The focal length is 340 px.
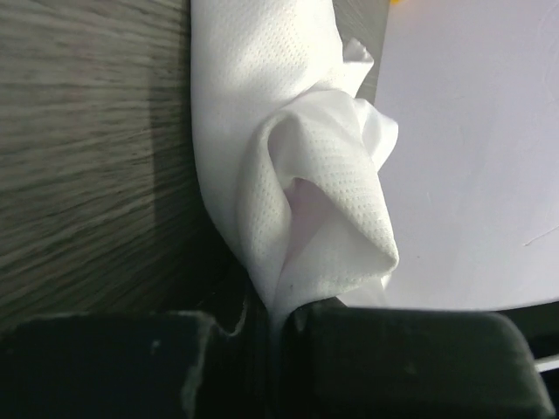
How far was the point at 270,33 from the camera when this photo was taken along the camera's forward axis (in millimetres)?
95

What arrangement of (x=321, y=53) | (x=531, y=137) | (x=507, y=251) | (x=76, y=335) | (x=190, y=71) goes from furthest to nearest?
(x=507, y=251) → (x=531, y=137) → (x=321, y=53) → (x=190, y=71) → (x=76, y=335)

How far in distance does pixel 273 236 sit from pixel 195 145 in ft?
0.113

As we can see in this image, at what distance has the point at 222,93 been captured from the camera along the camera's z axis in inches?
3.66

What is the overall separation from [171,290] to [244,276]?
0.89 inches

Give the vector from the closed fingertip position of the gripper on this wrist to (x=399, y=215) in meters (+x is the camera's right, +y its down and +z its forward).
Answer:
(0.233, -0.011, 0.510)

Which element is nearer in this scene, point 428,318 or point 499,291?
point 428,318

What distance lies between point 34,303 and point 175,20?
0.070m

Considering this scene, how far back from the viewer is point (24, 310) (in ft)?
0.196

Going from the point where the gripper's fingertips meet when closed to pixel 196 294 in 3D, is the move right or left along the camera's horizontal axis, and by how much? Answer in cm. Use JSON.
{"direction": "left", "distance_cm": 2.6}

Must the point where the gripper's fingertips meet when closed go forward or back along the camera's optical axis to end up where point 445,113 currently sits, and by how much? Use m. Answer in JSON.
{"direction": "forward", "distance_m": 0.437}

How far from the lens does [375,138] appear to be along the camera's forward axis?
0.619 ft

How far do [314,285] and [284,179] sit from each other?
3.0cm

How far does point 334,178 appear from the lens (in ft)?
0.301

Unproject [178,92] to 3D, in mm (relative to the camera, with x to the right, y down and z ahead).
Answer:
(-27, -31, 89)

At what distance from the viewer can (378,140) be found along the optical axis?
0.622 feet

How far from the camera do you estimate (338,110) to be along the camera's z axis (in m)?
0.116

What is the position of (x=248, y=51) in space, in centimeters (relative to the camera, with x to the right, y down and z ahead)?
(-0.9, -4.4, 9.3)

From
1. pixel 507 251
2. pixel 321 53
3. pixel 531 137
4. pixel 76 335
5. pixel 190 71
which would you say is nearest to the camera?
pixel 76 335

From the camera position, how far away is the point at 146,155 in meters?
0.082

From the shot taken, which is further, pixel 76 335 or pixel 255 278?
pixel 255 278

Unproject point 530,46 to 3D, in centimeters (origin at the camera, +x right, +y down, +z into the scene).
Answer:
(38.6, -25.4, 52.4)

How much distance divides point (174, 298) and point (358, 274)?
5.6cm

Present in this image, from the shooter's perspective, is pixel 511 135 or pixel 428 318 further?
pixel 511 135

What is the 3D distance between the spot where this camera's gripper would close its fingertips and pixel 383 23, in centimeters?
49.1

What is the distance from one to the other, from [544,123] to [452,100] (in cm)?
14.3

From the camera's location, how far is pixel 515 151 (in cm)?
56.7
